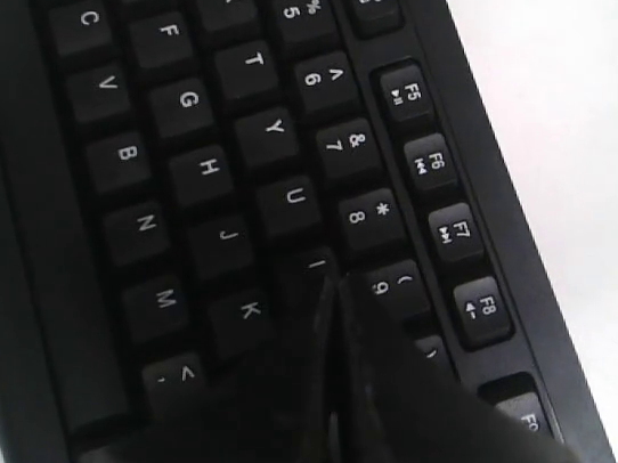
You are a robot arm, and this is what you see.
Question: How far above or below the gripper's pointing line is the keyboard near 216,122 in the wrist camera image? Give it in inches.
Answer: 1.5 up

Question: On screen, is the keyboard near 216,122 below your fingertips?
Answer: no

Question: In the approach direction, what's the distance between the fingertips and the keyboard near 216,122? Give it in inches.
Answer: 1.7

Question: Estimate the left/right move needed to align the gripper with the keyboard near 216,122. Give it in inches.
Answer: 1.2 to the left

